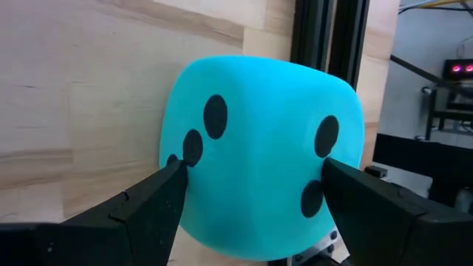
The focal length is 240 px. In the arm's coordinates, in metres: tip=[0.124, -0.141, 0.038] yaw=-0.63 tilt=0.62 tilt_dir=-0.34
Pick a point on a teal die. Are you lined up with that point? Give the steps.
Teal die: at (263, 159)
Spot straight below the gripper: (258, 172)
Gap right in the image ≈ -0.014 m (as if seen from straight overhead; perspective puts the point's pixel right of the landing spot)
Gap up in the image ≈ 0.014 m
Image right, in the arm's axes = (cos(yaw), sin(yaw)) = (cos(-0.63), sin(-0.63)) = (0.808, -0.589)
Image up, in the arm's axes = (-sin(yaw), cos(yaw)) = (0.589, 0.808)
Move = gap right · image right + gap up · image up = -0.014 · (0.808, -0.589) + 0.014 · (0.589, 0.808) = (-0.003, 0.020) m
New position = tip + move = (0.124, -0.141) + (-0.003, 0.020) = (0.121, -0.121) m
Distance to move = √((-0.003)² + 0.020²) = 0.02022 m
Lined up (within 0.02 m)? 0.02022 ≥ 0.02, so no
